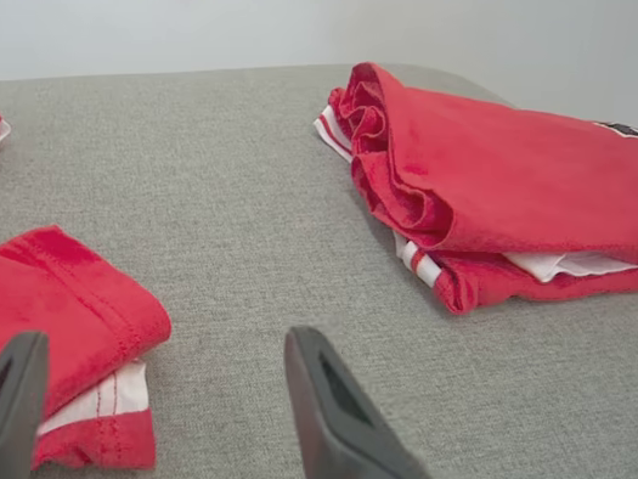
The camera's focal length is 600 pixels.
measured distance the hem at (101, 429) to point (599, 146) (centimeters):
28.9
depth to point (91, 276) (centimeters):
20.7
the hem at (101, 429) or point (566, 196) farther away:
point (566, 196)
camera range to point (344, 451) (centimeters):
8.4
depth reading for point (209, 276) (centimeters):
24.6
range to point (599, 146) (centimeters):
34.3
